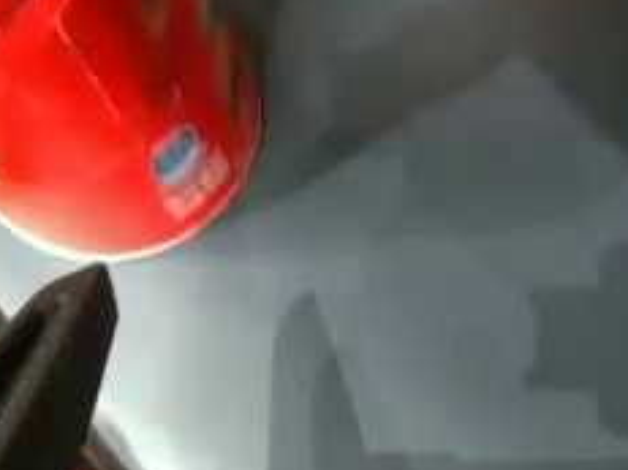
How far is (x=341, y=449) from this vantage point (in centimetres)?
21.0

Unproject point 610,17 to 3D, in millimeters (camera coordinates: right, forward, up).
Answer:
(79, 236, 57)

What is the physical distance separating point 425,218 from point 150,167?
0.07 m

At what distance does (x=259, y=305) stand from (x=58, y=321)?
11.6 cm

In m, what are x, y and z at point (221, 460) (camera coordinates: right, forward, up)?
(-0.022, 0.214, -0.055)

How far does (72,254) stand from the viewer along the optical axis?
8.97 inches

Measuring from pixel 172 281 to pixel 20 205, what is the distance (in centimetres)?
4.4

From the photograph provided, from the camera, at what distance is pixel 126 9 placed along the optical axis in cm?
15.8

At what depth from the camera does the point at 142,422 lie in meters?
0.22

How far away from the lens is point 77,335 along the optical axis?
0.11 metres

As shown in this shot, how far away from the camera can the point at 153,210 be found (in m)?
0.21

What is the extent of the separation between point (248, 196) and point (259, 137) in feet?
0.05

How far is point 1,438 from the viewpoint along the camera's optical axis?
8.8 centimetres

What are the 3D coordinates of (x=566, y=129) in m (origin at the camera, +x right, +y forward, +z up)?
(0.065, 0.228, 0.027)

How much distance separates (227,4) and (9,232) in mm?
80

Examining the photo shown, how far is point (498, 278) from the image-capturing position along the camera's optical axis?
21.8 cm

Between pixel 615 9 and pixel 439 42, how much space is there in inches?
1.91

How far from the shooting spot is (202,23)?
188 millimetres
